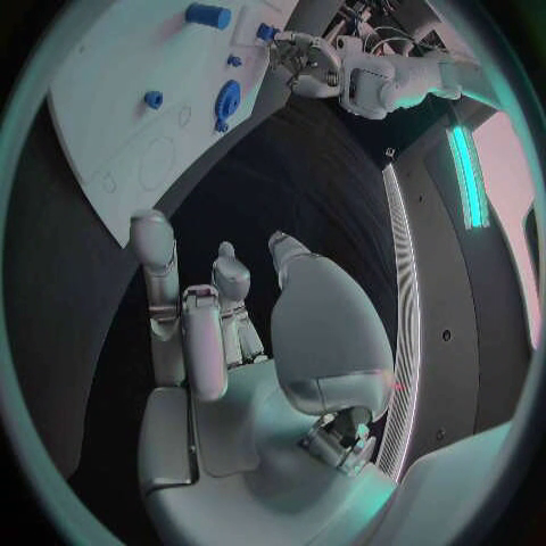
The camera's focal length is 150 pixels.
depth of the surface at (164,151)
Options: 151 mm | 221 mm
151 mm

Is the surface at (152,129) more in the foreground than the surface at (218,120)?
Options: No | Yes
Yes

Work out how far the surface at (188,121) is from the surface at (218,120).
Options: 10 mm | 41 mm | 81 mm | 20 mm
81 mm

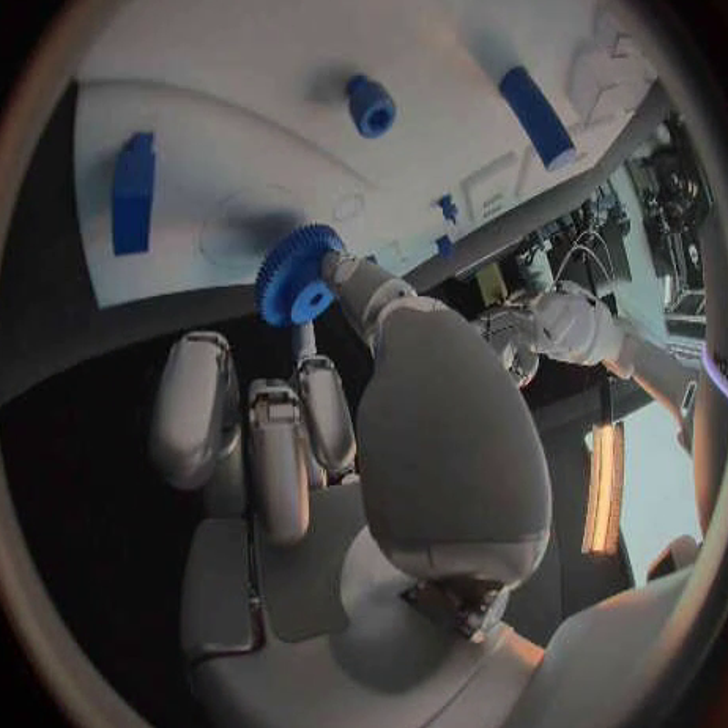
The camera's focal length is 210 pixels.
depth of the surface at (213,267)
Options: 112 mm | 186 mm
112 mm

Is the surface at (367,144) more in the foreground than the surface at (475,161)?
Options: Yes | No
Yes

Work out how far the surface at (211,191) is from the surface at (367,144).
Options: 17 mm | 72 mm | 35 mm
72 mm

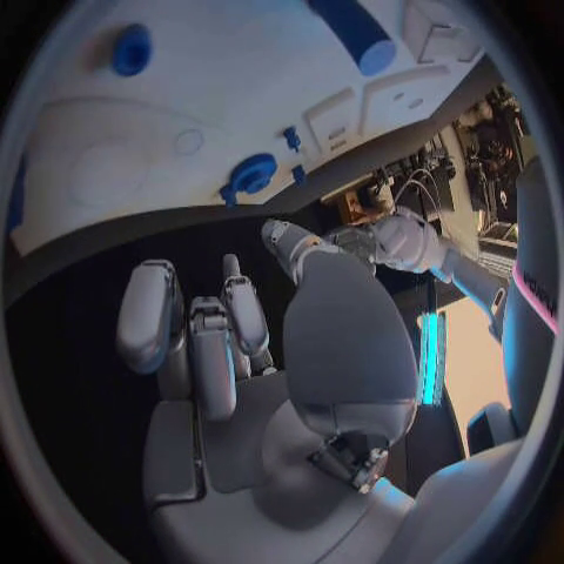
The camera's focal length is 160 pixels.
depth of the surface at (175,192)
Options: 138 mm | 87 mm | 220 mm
138 mm

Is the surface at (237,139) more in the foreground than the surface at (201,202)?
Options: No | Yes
Yes

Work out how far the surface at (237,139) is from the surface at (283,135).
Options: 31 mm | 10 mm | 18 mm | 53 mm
53 mm

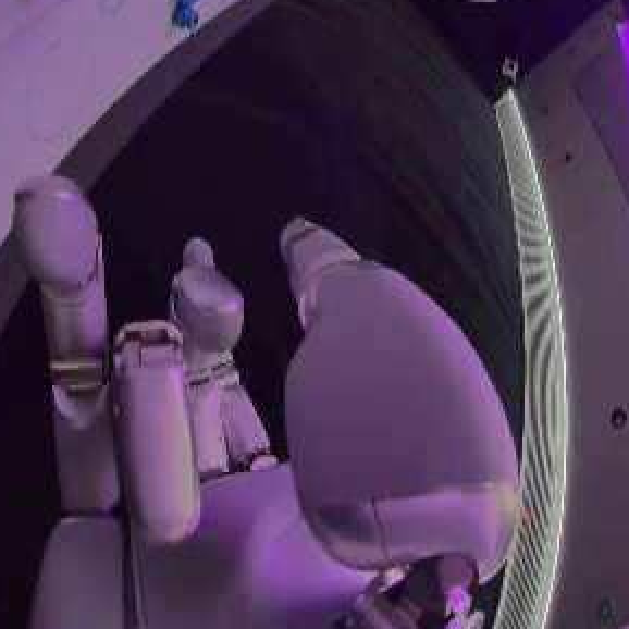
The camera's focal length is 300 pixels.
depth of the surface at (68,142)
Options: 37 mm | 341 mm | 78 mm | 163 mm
163 mm

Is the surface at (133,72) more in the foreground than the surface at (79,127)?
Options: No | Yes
No

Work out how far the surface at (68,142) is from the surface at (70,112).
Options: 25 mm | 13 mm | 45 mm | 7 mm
25 mm

